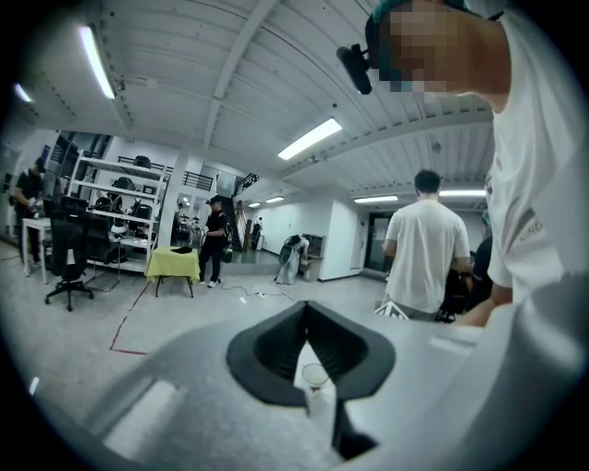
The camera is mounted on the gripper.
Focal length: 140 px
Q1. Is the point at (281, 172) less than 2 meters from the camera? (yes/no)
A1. No

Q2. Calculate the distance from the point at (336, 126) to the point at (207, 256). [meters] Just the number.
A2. 2.95

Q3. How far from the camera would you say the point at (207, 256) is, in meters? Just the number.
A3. 2.35

